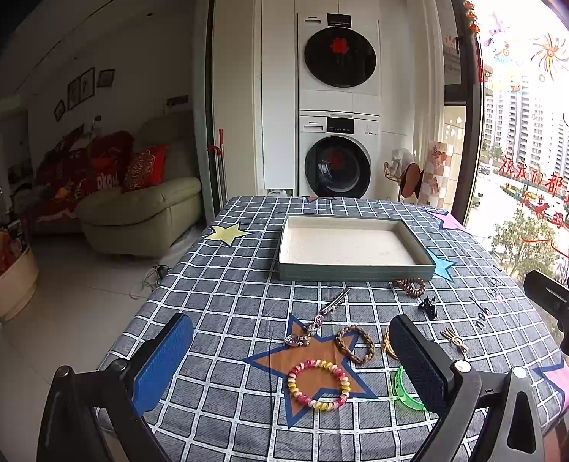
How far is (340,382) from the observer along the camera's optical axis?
222mm

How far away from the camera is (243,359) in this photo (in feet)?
0.839

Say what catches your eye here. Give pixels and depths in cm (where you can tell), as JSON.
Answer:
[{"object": "brown braided ring", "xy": [354, 344]}, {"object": "tabletop", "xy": [226, 284], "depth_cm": 38.7}, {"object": "heart charm", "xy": [293, 341], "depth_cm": 27.7}]

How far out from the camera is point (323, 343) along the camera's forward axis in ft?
0.903

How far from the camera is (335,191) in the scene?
64.50 inches

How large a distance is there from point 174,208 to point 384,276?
1202 millimetres

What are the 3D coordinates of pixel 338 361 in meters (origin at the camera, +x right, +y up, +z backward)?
(0.065, -0.158, -0.249)

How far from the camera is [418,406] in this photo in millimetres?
175

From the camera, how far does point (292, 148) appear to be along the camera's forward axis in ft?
5.417

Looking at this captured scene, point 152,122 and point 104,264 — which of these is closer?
point 104,264

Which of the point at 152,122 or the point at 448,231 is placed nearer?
the point at 448,231

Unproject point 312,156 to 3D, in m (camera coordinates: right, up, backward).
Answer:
(0.197, 0.538, -1.617)

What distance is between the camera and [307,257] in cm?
45.6

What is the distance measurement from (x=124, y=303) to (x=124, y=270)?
1.121 feet

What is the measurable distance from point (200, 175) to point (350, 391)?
1546mm

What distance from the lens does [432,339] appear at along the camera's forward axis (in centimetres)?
25.6

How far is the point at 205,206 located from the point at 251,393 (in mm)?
1520

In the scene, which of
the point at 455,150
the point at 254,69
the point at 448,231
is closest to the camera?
the point at 448,231
